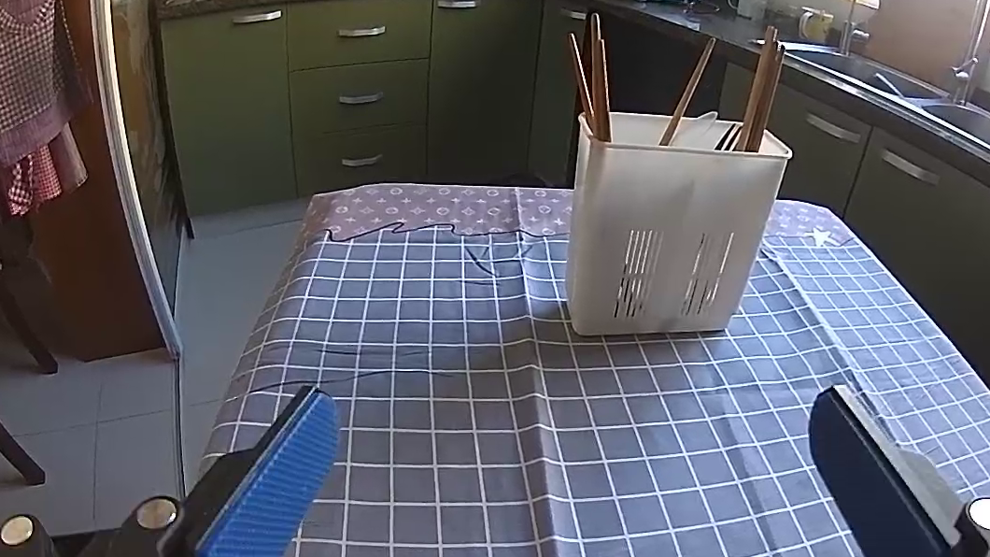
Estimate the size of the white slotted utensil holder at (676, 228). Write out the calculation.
Actual size ≈ 16.0 cm
Edges: (667, 330), (687, 120)
Size in the image = √((687 − 667)² + (330 − 120)²) = 211 px
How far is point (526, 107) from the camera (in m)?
2.066
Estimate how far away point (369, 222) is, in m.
0.540
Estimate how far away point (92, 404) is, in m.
0.996
